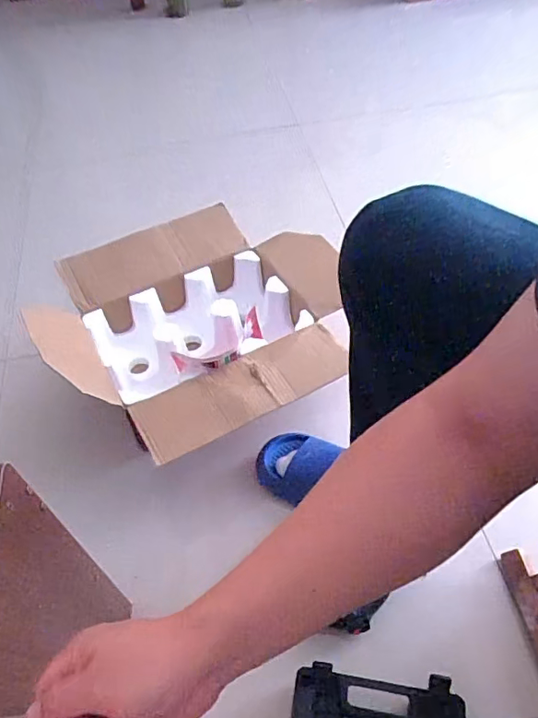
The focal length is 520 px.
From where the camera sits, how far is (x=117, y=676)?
29.2 cm

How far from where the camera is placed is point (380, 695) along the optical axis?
619 millimetres

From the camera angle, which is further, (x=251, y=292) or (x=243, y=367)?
(x=251, y=292)

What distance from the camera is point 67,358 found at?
2.563 feet

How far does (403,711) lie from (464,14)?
92.36 inches

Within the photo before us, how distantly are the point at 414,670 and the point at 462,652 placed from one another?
2.82 inches

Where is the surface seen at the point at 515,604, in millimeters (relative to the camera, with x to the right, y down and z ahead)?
(341, 338, 700)

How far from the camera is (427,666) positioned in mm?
673

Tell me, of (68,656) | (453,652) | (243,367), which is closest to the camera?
(68,656)

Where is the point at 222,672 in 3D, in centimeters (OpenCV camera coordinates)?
(-3.0, 20.0, 31.0)

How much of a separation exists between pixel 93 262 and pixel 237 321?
0.354 meters

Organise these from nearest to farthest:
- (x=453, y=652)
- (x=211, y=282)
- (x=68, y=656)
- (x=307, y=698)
(x=68, y=656) < (x=307, y=698) < (x=453, y=652) < (x=211, y=282)

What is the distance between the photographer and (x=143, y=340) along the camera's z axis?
39.91 inches

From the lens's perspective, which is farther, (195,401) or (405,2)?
(405,2)

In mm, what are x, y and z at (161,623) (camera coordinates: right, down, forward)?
(-69, 169, 312)

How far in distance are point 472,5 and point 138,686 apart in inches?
100.44

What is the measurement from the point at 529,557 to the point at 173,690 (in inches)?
23.63

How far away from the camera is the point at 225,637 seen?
1.028 feet

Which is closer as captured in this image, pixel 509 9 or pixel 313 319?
pixel 313 319

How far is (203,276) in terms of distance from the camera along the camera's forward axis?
3.378 feet

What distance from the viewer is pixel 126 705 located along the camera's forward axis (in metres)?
0.284

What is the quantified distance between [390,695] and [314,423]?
0.392 m

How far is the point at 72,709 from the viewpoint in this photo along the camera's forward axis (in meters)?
0.287
